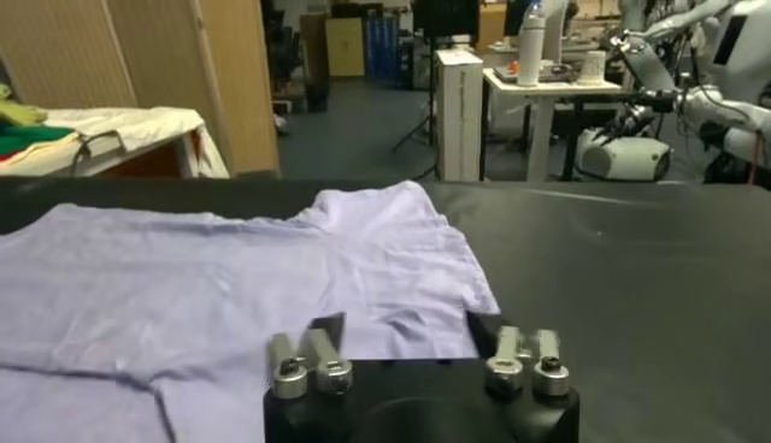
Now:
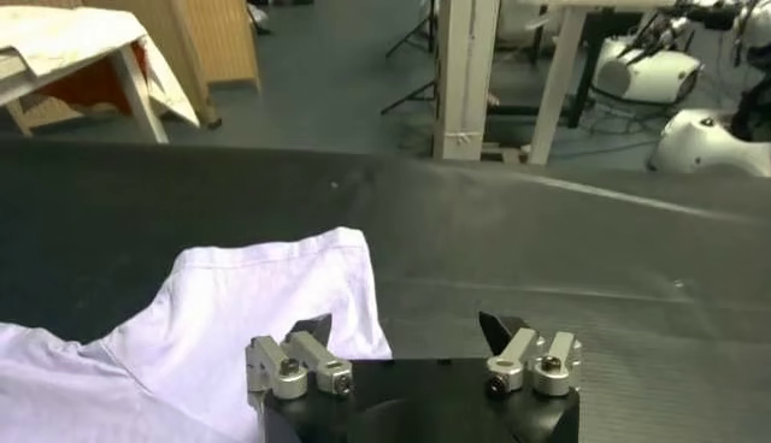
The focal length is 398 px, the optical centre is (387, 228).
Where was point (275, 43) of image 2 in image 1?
[293, 144]
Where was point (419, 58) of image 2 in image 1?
[422, 151]
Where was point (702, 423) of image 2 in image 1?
[603, 289]
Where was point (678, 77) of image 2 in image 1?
[652, 158]
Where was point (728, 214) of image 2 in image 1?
[637, 200]
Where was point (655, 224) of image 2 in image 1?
[586, 206]
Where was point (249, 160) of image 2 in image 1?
[301, 184]
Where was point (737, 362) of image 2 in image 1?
[630, 264]
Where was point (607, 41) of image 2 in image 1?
[585, 131]
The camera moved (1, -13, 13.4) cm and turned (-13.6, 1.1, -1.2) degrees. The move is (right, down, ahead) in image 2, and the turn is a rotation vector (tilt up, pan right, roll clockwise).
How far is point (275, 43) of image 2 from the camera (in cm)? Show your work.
Same point in image 1: (293, 144)
Lens distortion: small
Without the rotation = (293, 144) rotated by (13.6, -1.1, 1.2) degrees = (279, 35)
Parallax in y = 35 - 43 = -8 px, too small to triangulate
Depth: about 323.7 cm
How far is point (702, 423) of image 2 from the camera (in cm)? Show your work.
Same point in image 1: (603, 289)
Lens distortion: small
Without the rotation = (603, 289) rotated by (13.6, -1.1, 1.2) degrees = (591, 198)
Parallax in y = 198 - 423 = -225 px
Pixels from centre = 198 - 228 = -30 px
Depth = (focal length * move down - pixels from centre * move ahead) / parallax = (398 * (-13) - (-30) * 13.4) / (-225) = (-5174 - (-402)) / (-225) = -4772 / (-225) = 21.2 cm
